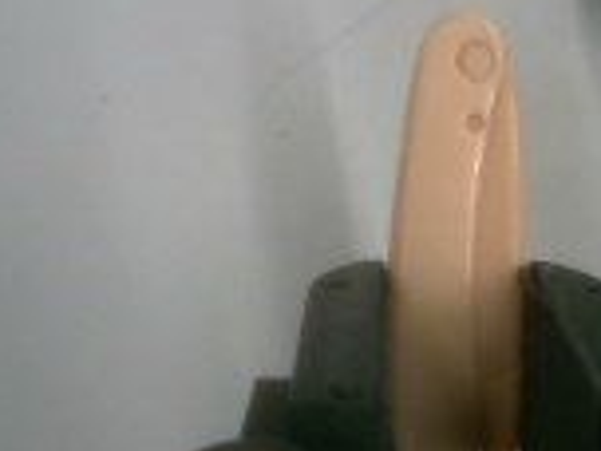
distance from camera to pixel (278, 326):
6 inches.
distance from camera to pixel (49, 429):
6 inches.
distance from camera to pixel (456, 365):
4 inches.
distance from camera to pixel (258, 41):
6 inches.
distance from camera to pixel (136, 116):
6 inches.
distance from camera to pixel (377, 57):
6 inches.
